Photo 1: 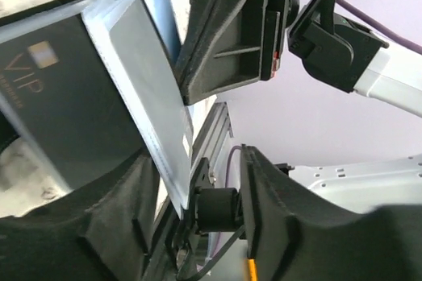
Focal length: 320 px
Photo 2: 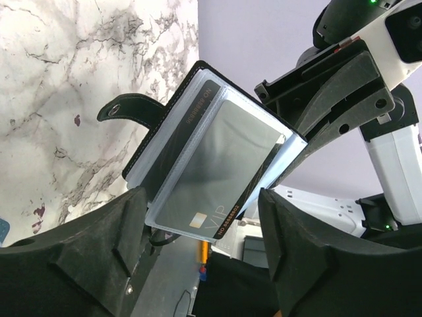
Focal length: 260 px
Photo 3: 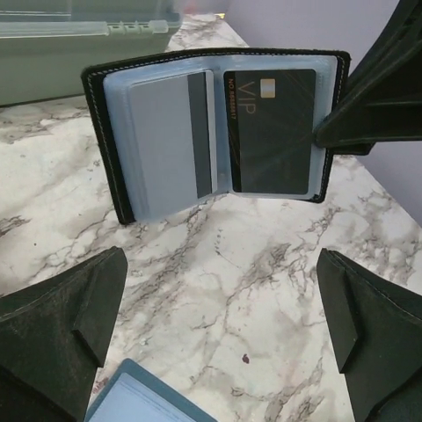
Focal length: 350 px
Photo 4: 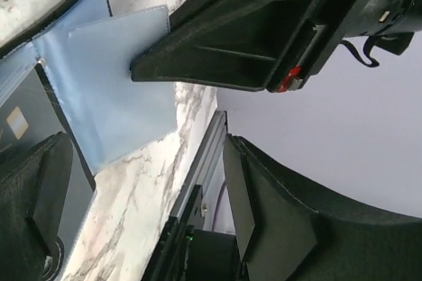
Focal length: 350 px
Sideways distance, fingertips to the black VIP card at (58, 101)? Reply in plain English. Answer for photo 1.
It comes to 61 mm to the left.
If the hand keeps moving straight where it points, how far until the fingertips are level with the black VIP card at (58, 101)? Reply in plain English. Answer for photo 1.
That'd be 11 mm.
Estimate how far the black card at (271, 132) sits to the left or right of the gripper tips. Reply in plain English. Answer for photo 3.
Maybe 28 mm to the right.
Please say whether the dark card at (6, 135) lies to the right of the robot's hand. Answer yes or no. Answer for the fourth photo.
no
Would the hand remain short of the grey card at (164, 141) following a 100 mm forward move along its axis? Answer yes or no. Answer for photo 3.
no
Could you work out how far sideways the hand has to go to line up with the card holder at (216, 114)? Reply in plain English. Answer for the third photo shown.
About 6 mm to the left, I think.
